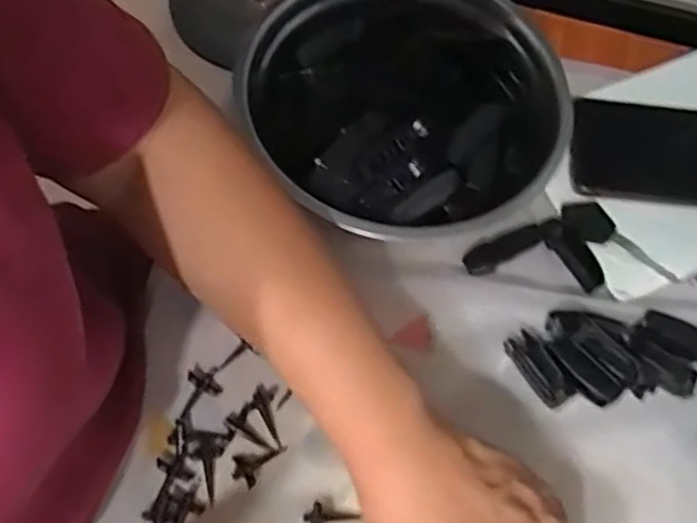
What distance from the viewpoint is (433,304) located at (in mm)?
408

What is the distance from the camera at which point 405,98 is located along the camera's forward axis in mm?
411

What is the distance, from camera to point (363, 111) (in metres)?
0.412

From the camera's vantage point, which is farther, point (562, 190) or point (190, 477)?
point (562, 190)

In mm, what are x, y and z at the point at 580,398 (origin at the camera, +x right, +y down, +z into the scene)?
(137, 80, 395)

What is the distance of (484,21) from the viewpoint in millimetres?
444

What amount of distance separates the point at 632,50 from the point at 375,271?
0.266 metres

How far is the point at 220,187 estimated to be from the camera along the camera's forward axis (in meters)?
0.313

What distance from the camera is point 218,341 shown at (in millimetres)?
401

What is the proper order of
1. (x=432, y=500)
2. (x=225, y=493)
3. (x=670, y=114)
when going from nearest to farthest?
1. (x=432, y=500)
2. (x=225, y=493)
3. (x=670, y=114)

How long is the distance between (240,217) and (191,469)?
14.9 centimetres

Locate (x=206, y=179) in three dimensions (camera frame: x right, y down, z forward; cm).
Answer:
(-6.5, -3.9, 31.4)

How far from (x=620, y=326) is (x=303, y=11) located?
0.932ft

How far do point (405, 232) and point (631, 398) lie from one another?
6.59 inches

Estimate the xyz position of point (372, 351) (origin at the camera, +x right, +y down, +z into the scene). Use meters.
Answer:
(0.012, 0.041, 0.313)

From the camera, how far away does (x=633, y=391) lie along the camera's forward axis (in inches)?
15.41

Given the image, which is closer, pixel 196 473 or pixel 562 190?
pixel 196 473

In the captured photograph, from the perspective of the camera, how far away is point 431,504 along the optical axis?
300 mm

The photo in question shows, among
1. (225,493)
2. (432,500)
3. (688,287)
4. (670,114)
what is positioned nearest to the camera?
(432,500)

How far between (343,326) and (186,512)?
0.463ft

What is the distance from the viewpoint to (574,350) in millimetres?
398

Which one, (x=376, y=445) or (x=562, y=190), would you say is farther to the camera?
(x=562, y=190)

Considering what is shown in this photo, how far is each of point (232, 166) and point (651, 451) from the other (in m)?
0.285
